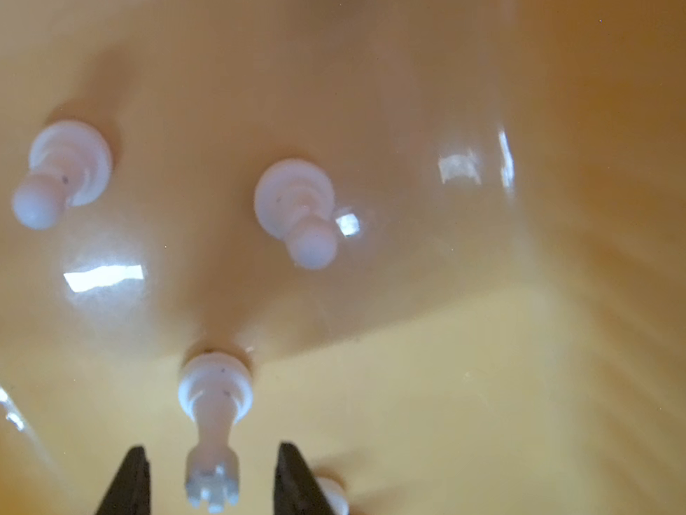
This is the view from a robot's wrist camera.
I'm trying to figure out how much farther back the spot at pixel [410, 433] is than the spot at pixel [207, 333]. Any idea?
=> 2.8 cm
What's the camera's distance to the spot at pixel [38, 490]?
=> 11.5 cm
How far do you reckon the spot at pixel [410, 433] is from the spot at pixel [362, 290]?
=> 4.4 cm
